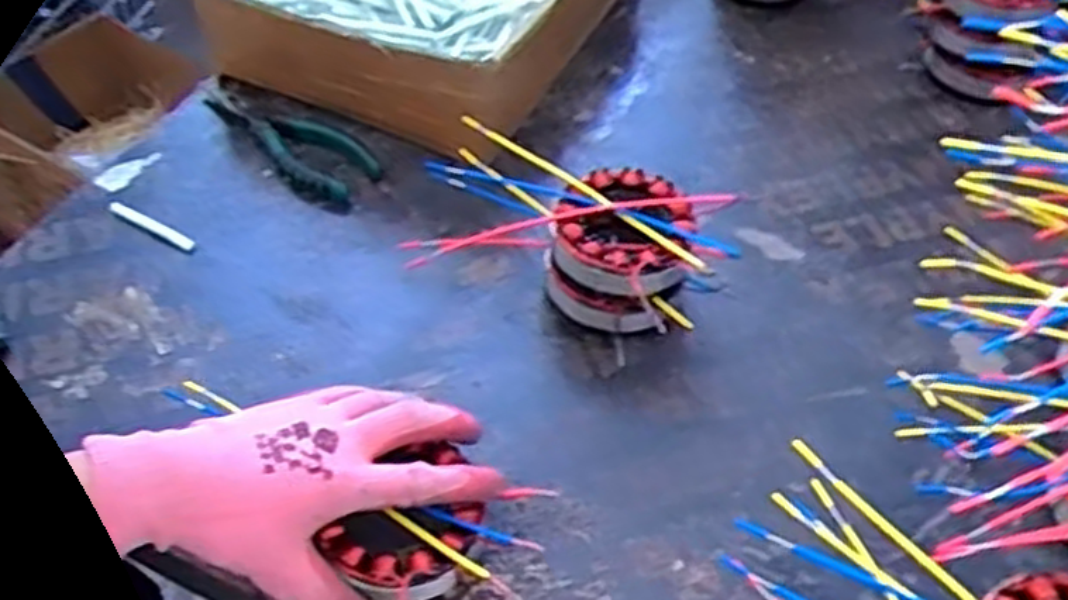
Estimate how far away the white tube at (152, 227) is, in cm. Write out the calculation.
Opposite edges: (109, 203), (195, 249)
Physical size ≈ 6.4 cm
Size in the image = sqrt((195 - 109)^2 + (249 - 203)^2) = 98 px
Focal length ≈ 1000 px
Depth = focal length * physical size / size in the image = 1000 * 6.4 / 98 = 65.3 cm
